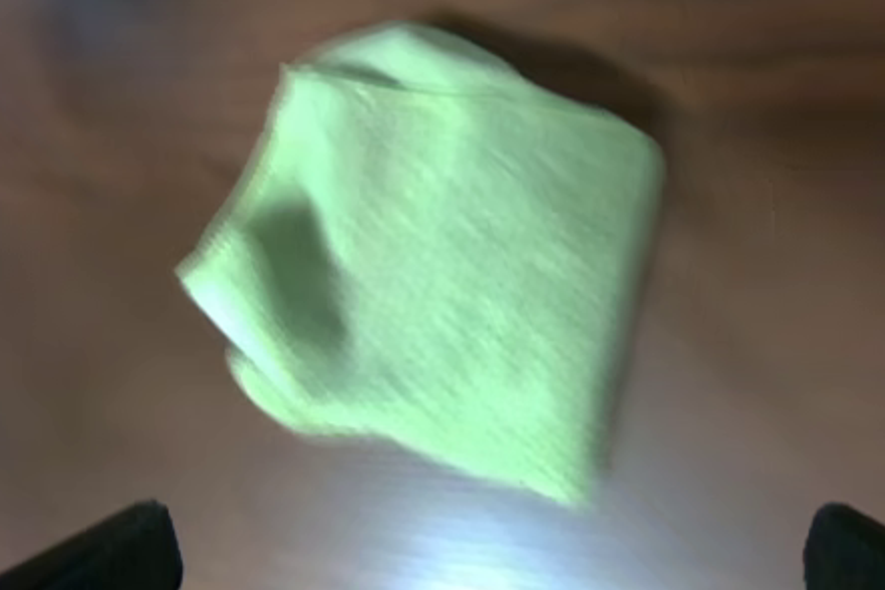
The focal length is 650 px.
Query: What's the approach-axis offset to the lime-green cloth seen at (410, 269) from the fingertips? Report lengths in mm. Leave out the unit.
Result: 138
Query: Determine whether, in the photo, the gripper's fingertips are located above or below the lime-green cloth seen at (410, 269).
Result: below
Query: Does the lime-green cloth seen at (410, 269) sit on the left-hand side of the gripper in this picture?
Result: yes
